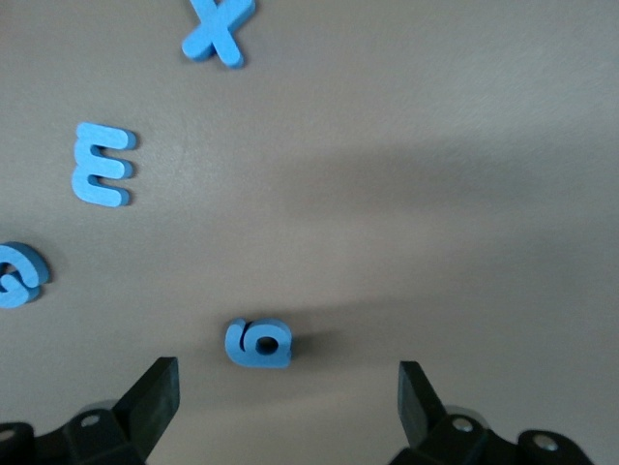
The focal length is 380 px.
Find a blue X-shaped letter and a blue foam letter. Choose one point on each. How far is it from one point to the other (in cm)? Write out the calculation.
Blue X-shaped letter: at (222, 18), depth: about 16.3 cm
Blue foam letter: at (246, 351), depth: about 19.1 cm
Difference across the image: about 15.4 cm
Depth difference = 19.1 - 16.3 = 2.8 cm
Straight-line distance = sqrt(difference across the image^2 + depth difference^2) = sqrt(15.4^2 + 2.8^2) = 15.7 cm
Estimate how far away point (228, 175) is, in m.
0.18
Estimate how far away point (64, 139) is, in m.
0.18
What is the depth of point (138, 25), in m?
0.17
